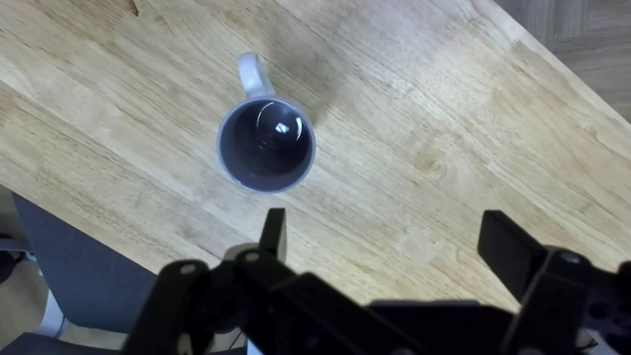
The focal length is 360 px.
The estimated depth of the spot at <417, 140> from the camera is 437 millimeters.
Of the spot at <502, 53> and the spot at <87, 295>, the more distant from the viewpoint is the spot at <87, 295>.
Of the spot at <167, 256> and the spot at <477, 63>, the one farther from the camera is the spot at <167, 256>.
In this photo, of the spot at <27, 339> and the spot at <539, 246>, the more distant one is the spot at <27, 339>.
